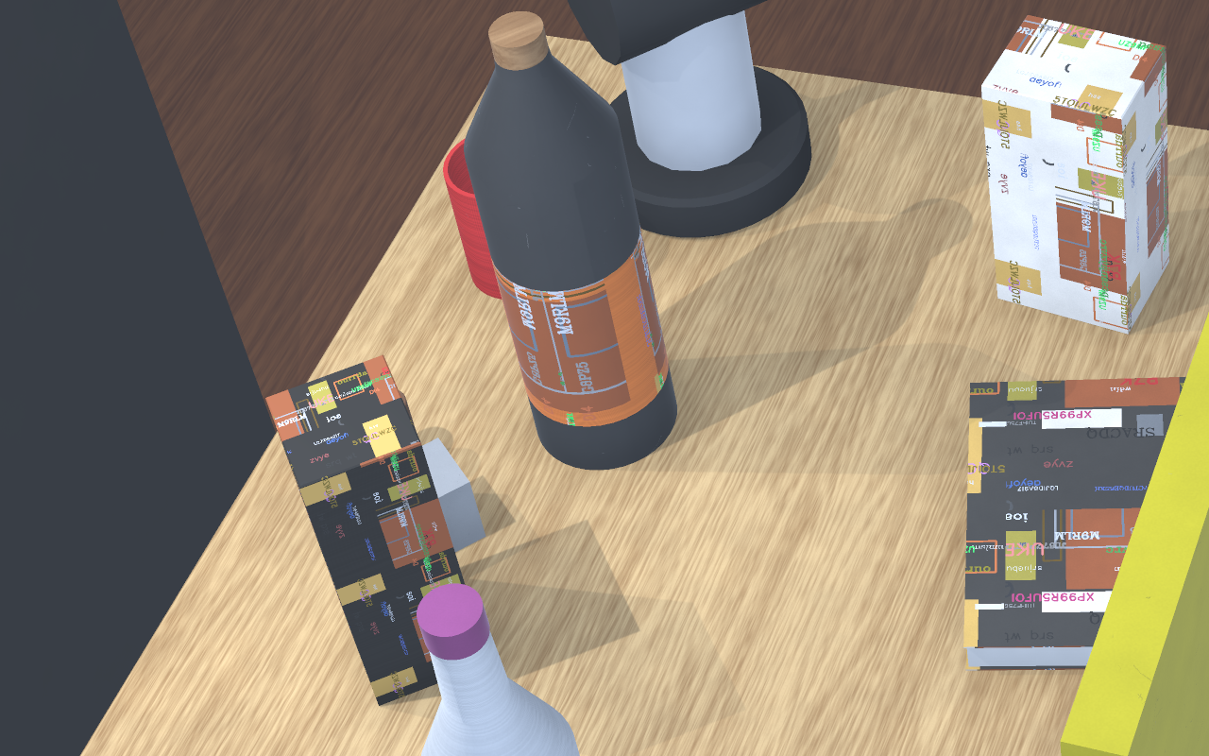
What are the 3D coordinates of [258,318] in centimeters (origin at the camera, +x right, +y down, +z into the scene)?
(-33.8, -5.8, 270.0)

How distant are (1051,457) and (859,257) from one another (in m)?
0.228

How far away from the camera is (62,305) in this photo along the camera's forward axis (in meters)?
2.142

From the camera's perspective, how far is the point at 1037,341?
1690 millimetres

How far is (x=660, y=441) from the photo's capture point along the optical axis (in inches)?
66.12

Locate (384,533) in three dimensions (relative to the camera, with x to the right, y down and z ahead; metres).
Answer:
(-0.118, 0.083, 1.484)

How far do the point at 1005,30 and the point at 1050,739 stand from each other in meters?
1.442

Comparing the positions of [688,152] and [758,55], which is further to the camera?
[758,55]

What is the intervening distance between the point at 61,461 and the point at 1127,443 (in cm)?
93.6

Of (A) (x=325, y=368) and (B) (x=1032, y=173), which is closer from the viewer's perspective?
(B) (x=1032, y=173)

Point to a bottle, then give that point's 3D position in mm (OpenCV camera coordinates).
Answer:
[569,255], at (-20, -68, 1543)

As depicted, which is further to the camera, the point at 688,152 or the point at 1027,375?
the point at 688,152

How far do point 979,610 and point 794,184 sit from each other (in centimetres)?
38.2

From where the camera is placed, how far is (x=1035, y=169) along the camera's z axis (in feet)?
5.312

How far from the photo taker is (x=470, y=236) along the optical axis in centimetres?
175.7

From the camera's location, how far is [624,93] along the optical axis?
185.5cm

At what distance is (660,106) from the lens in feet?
5.759

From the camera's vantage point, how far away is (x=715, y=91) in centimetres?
174.6
